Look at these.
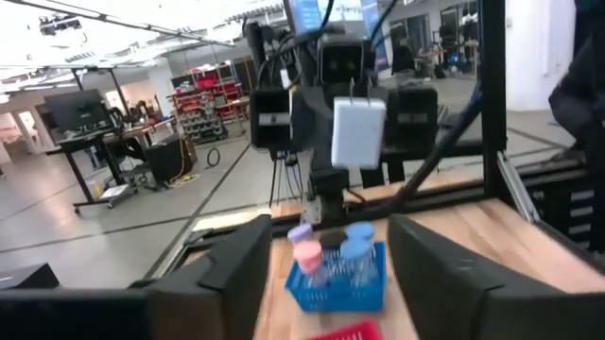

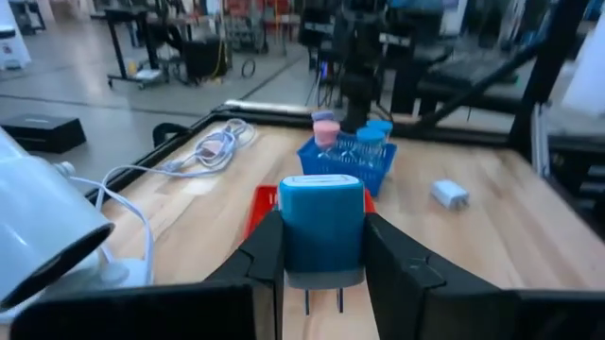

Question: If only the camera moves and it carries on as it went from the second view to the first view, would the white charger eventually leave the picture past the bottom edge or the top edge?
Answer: the top edge

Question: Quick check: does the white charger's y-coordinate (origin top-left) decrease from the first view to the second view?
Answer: no

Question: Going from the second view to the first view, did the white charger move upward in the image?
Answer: yes

